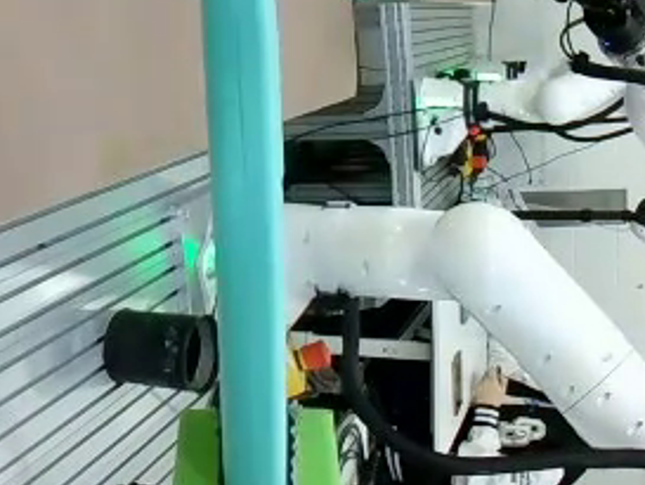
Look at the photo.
> How much deeper does the spot at pixel 480,251 sit in the image than the spot at pixel 46,110?
about 33.3cm
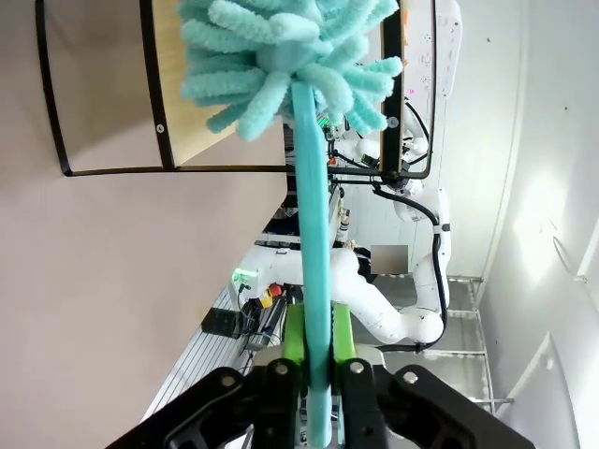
> How much deeper does the spot at pixel 181,341 sit in the image than the teal duster located at 311,235?
about 45.5cm
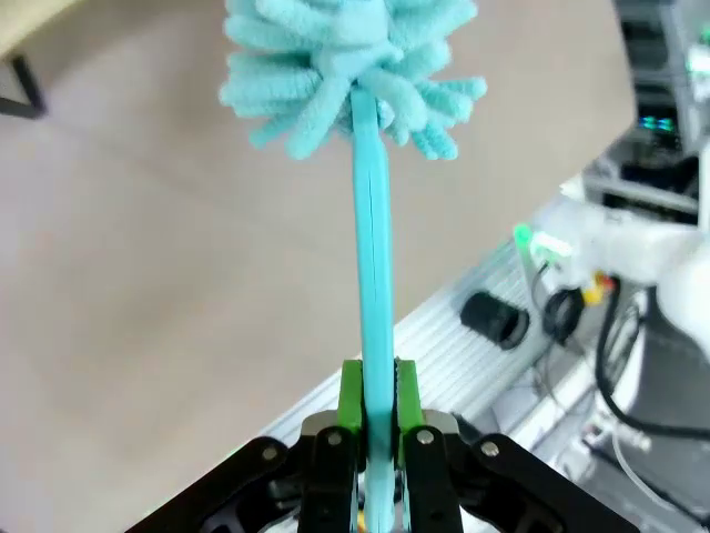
> How much deeper does the spot at pixel 685,170 sit in the image than the spot at pixel 557,81?
about 107.3cm
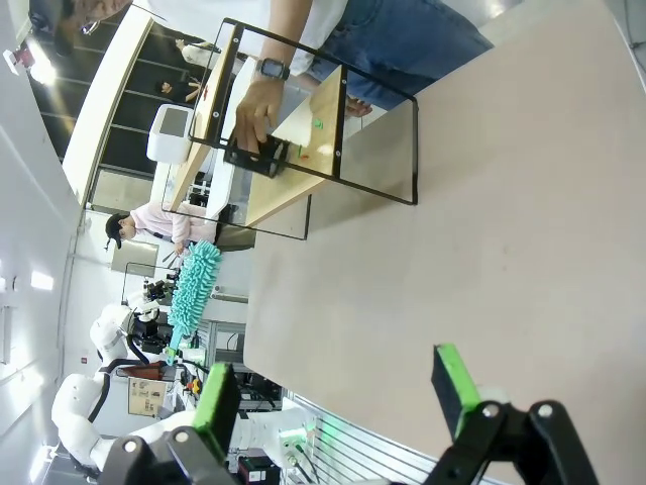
> How much deeper does the spot at pixel 77,58 sit in the image than the shelf located at 326,153?
about 292.5cm
